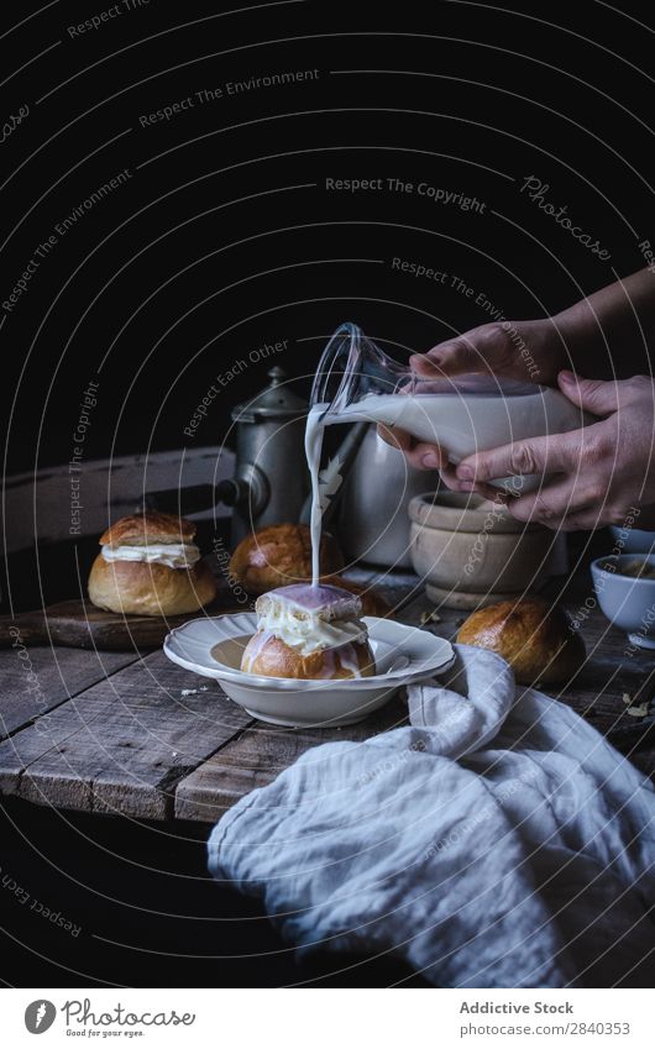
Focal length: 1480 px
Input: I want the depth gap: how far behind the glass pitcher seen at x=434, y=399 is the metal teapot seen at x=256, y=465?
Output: 0.443 meters
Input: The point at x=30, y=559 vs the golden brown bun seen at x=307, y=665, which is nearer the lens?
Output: The golden brown bun seen at x=307, y=665
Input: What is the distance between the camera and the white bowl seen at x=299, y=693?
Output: 1.031 meters
